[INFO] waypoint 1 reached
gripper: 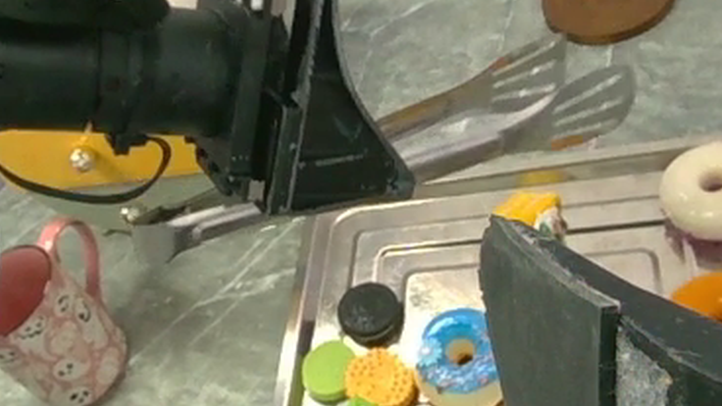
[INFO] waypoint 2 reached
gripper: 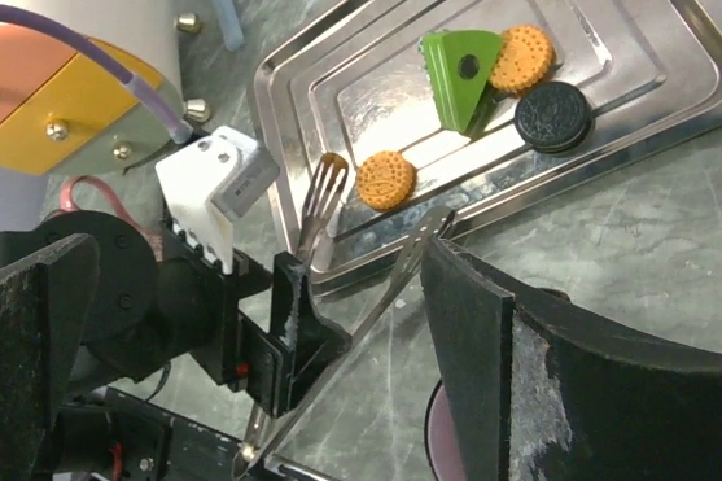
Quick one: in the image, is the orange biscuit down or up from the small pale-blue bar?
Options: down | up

down

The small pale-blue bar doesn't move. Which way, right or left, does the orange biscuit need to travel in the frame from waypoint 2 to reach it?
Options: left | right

left

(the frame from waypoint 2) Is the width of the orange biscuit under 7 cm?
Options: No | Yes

Yes

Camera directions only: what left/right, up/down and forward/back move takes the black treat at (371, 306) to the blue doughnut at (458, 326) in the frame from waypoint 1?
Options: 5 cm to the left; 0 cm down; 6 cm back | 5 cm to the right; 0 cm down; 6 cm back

5 cm to the right; 0 cm down; 6 cm back

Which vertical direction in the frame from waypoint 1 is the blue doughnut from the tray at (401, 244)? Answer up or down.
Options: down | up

down

